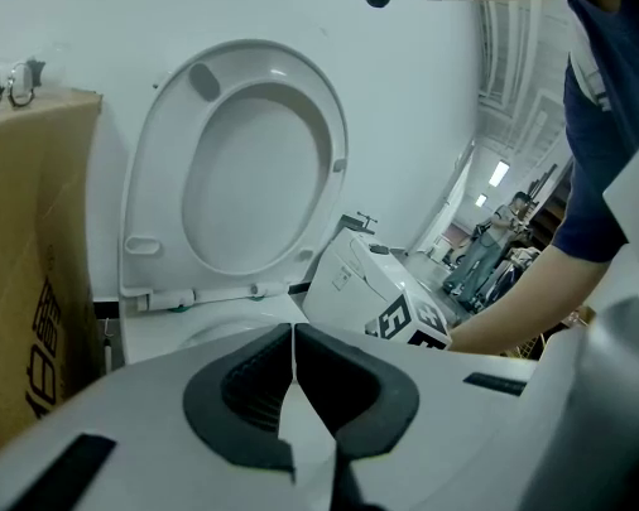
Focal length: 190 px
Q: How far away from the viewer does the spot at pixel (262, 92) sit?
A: 7.0 in
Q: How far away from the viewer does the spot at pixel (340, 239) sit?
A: 36.1 in
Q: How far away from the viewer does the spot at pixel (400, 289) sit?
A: 28.8 in
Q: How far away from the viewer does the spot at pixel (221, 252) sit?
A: 10.7 in
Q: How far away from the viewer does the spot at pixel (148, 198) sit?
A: 5.8 in
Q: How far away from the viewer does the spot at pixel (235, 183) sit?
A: 9.1 in
